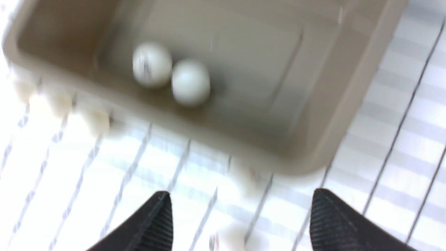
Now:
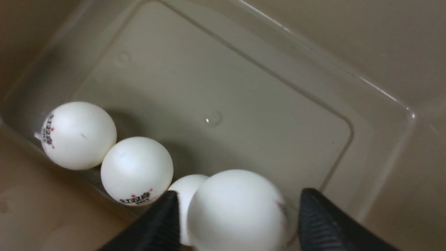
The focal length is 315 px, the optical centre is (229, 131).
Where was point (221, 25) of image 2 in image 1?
out of view
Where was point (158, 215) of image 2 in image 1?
on the gripper
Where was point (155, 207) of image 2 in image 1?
on the gripper
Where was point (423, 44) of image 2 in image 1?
out of view
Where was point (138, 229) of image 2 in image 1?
on the gripper
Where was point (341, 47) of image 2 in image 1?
out of view
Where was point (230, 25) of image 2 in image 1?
out of view
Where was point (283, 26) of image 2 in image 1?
out of view
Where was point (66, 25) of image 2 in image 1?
out of view
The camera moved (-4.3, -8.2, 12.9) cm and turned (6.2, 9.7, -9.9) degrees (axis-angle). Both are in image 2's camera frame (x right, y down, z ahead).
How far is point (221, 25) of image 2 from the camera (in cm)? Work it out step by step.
Same point in image 1: out of view, so can't triangulate
Depth by eye ≈ 22.2 cm
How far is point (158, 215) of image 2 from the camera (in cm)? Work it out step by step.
Same point in image 1: it moves with the camera, so can't triangulate
Depth by eye ≈ 9.4 cm
